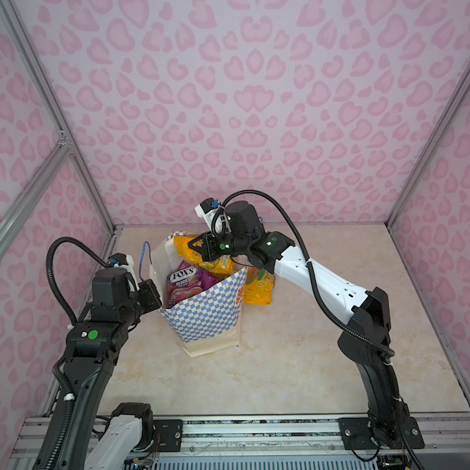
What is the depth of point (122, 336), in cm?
51.1
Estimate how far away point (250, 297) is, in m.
0.97
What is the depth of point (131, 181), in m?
1.09
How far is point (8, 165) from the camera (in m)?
0.72
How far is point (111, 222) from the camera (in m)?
1.23
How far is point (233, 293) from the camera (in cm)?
76.4
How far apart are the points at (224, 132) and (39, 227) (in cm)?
63.1
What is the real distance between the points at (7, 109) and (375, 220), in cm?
130.9
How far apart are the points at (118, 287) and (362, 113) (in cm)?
87.9
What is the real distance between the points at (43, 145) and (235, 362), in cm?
84.8
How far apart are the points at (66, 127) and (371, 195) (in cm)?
110.2
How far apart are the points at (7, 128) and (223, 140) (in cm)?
58.9
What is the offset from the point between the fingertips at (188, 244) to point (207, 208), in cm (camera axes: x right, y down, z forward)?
5.7, -8.6, -7.8
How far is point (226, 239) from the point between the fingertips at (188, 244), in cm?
13.7
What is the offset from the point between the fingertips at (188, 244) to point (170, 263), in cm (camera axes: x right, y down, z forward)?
-8.4, 5.6, 15.4
